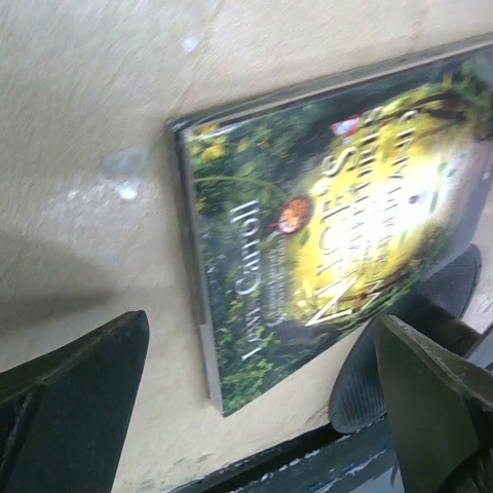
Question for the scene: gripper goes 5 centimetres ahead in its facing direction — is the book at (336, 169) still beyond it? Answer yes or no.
yes

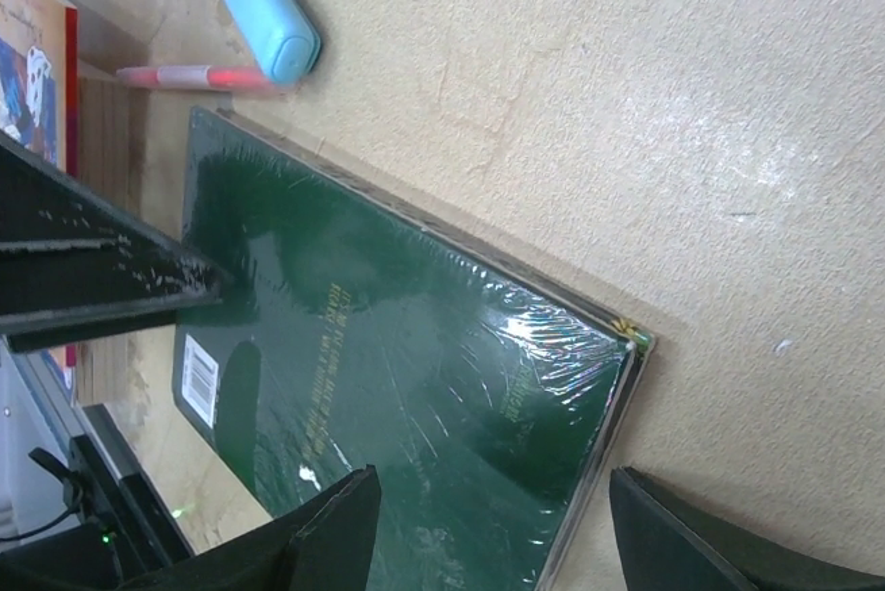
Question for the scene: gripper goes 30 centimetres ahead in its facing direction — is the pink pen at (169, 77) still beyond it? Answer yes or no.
no

